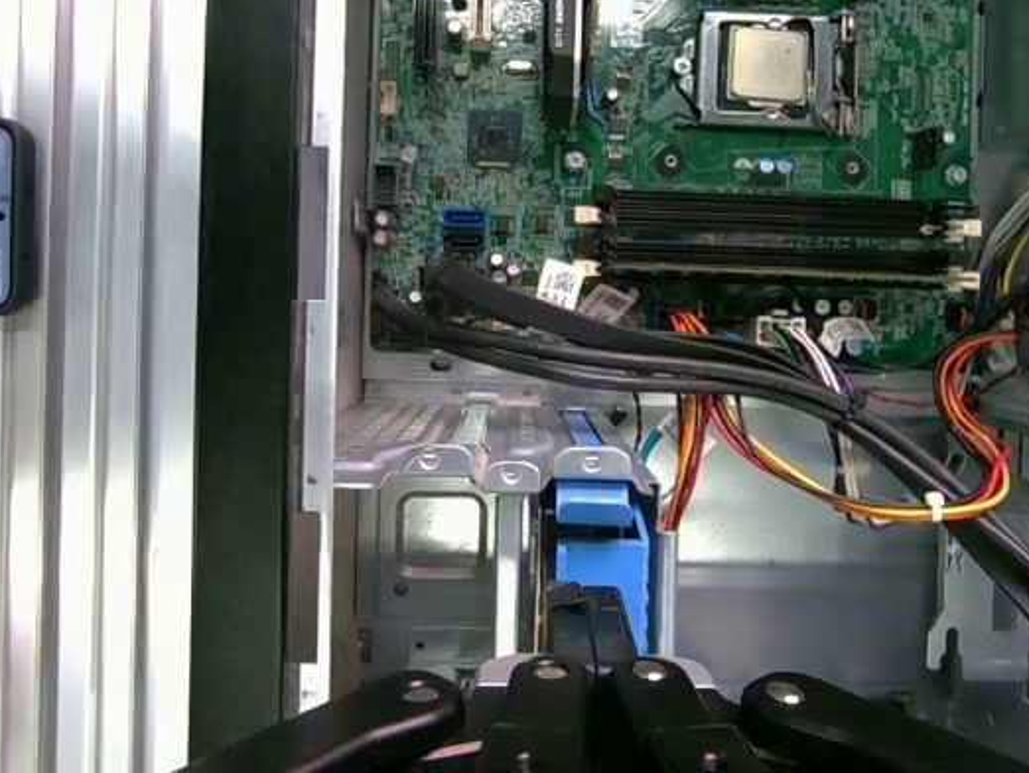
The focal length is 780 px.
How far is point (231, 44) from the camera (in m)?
0.154
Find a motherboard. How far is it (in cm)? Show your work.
Position in the image: (677, 52)
Opposite edges: (376, 92), (975, 96)
Size in pixels = sqrt((975 - 376)**2 + (96 - 92)**2) = 599 px
True size ~ 24.5 cm
Distance from the camera = focal length * true size / size in pixels = 780 * 24.5 / 599 = 31.9 cm
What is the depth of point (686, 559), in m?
0.332
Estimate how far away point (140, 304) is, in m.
0.326
